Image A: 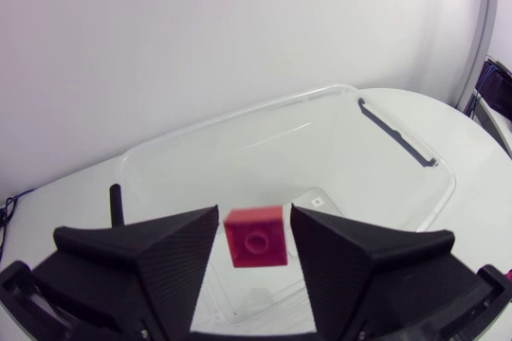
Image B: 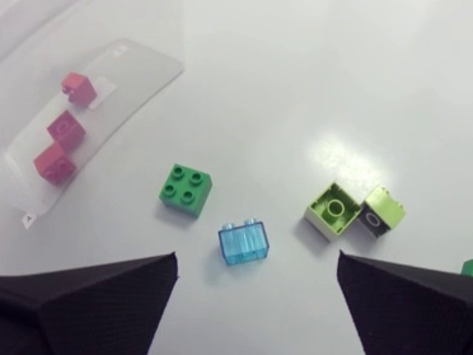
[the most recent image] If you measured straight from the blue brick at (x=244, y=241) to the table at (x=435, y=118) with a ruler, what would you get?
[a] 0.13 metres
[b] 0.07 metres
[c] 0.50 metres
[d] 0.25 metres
d
